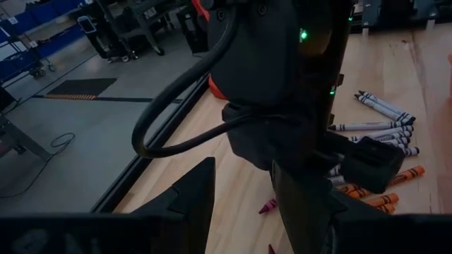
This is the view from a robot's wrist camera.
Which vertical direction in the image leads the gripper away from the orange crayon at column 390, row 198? Up
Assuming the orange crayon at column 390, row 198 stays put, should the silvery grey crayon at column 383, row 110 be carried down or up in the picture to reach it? Down
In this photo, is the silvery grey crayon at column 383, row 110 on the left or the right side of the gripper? Right
